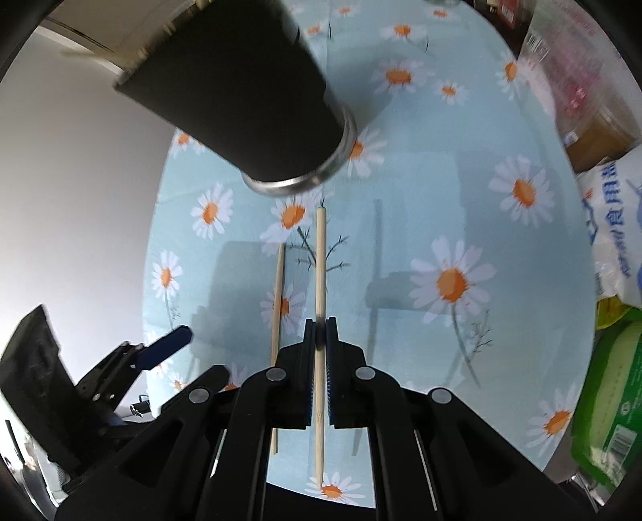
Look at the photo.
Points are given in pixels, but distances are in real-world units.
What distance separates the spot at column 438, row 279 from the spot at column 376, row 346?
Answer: 0.063 m
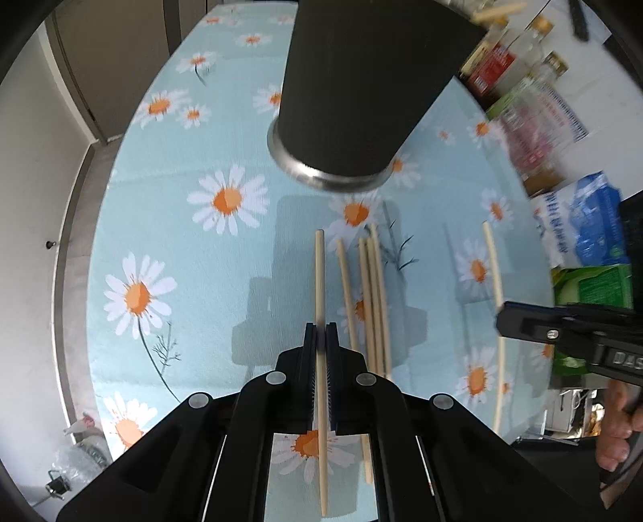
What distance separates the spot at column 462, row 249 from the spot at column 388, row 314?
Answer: 0.105 m
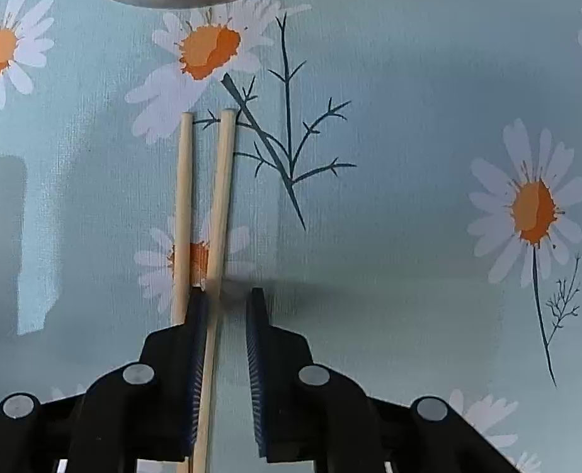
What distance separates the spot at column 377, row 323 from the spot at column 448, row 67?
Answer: 0.093 m
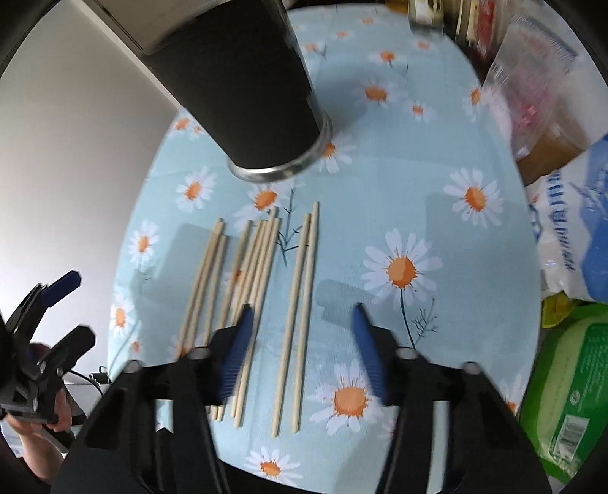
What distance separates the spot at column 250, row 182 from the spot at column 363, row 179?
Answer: 0.112 m
